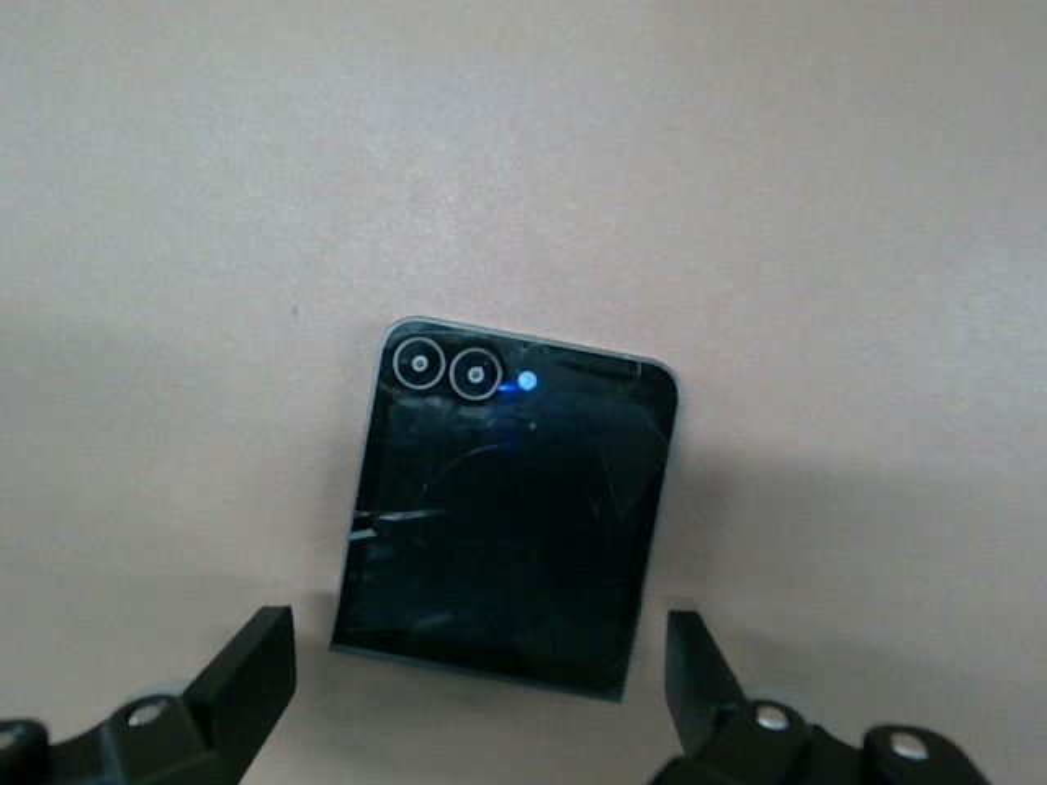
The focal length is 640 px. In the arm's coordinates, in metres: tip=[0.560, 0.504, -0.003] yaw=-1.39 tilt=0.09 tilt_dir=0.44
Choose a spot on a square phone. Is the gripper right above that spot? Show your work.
Square phone: pixel (514, 466)
Spot straight below the gripper: (485, 625)
Gap right in the image ≈ 0.008 m
Gap up in the image ≈ 0.042 m
Image right, in the arm's axes = (cos(yaw), sin(yaw)) = (cos(-1.39), sin(-1.39)) = (0.180, -0.984)
Image up, in the arm's axes = (-sin(yaw), cos(yaw)) = (0.984, 0.180)
Move = gap right * image right + gap up * image up = 0.008 * (0.180, -0.984) + 0.042 * (0.984, 0.180) = (0.043, 0.000) m
Target = tip + move = (0.560, 0.504) + (0.043, 0.000) = (0.603, 0.504) m
Length of the move = sqrt(0.043^2 + 0.000^2) = 0.043 m
Lined up (within 0.02 m)? 0.043 >= 0.02, so no
